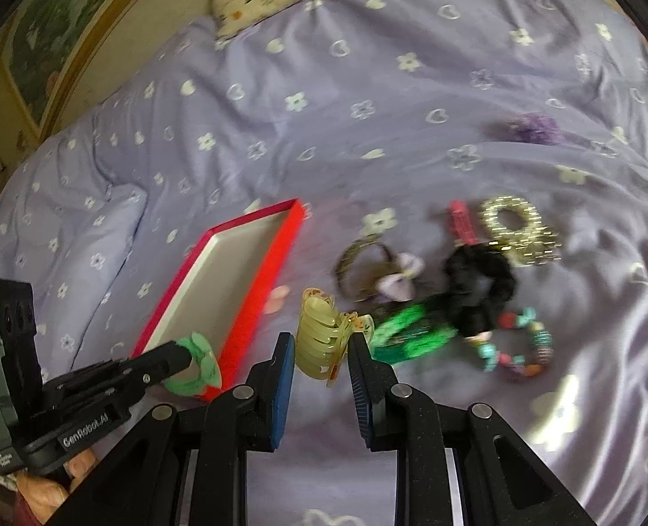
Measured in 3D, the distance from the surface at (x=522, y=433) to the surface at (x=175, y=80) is 810 mm.
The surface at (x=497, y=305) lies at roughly 154 mm from the camera.
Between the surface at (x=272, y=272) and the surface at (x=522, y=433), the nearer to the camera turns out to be the surface at (x=522, y=433).
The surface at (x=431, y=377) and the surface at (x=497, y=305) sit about 66 mm from each other.
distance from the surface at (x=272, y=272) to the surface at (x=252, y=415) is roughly 243 mm
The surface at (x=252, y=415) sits 68 mm from the camera.
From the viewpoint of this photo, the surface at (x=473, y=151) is 286 mm away.
